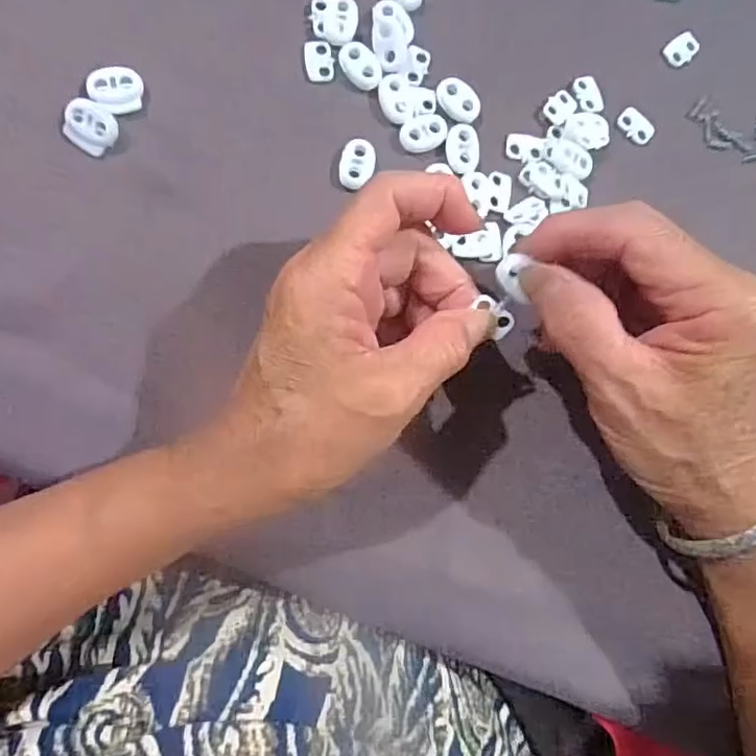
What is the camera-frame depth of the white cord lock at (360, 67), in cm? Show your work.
Edges: (342, 46), (378, 85)
Actual span across the line of sight: about 2.4 cm
Span in pixels = sqrt((378 - 342)^2 + (85 - 46)^2) = 53 px
Focal length: about 610 px
Depth = focal length * actual span / span in pixels = 610 * 2.4 / 53 = 27.6 cm
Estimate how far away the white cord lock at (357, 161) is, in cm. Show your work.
Edges: (355, 138), (355, 191)
Actual span across the line of sight: about 2.4 cm
Span in pixels = 191 - 138 = 53 px
Depth = focal length * actual span / span in pixels = 610 * 2.4 / 53 = 27.6 cm
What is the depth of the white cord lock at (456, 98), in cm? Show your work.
Edges: (458, 78), (458, 122)
Actual span across the line of sight: about 2.0 cm
Span in pixels = 122 - 78 = 44 px
Depth = focal length * actual span / span in pixels = 610 * 2.0 / 44 = 27.7 cm
